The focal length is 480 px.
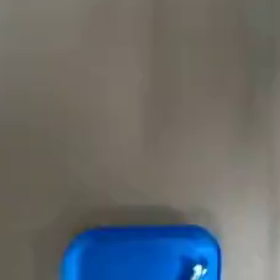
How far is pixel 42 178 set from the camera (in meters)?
0.25

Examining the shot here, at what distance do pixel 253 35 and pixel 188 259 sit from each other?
12.9cm

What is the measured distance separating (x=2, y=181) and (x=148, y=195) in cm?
7.7

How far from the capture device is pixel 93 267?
244 millimetres

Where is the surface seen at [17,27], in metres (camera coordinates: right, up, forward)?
(-0.060, 0.055, 0.236)

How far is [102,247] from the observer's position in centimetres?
24.5

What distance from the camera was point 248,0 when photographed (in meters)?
0.27

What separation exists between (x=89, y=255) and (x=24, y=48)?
0.11m

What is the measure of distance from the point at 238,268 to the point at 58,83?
149mm

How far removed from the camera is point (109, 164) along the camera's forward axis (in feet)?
0.84

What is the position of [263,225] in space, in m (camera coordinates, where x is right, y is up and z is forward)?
(0.073, -0.050, 0.283)

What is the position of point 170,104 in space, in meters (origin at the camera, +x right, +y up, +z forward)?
(0.017, 0.019, 0.261)

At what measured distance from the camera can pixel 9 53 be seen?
0.775 feet

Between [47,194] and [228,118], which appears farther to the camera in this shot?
[228,118]

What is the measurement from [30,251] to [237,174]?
0.12 meters

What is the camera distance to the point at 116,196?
257 mm

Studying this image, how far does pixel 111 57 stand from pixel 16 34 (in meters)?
0.05

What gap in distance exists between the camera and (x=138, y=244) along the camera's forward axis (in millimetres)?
249

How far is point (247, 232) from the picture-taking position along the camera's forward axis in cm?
28.0
